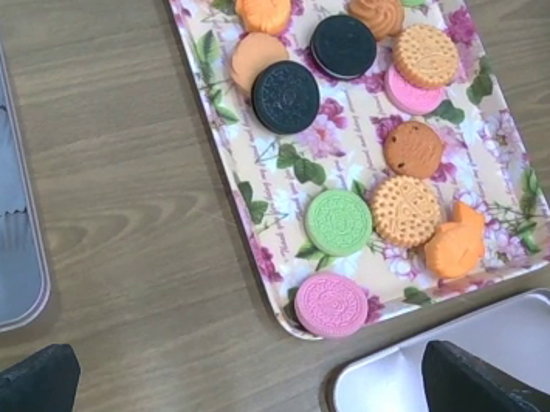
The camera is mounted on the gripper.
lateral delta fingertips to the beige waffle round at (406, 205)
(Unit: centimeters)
right: 10 cm
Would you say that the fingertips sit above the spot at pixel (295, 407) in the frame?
yes
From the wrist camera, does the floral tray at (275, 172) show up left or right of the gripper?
right
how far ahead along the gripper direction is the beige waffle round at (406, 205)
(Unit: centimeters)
21 cm
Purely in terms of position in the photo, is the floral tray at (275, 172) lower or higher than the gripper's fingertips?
higher
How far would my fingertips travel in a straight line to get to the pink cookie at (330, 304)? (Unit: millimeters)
227 mm
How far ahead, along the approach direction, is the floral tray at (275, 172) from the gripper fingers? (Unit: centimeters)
23 cm
